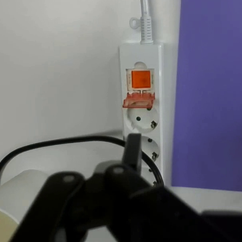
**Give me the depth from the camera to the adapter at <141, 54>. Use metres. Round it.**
0.32

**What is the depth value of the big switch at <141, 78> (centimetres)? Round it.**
33

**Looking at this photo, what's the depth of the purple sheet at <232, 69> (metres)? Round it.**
0.34

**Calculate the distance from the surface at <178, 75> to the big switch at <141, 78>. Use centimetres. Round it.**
6

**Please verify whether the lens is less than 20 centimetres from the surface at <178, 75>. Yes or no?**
no

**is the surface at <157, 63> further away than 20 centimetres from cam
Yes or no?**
yes

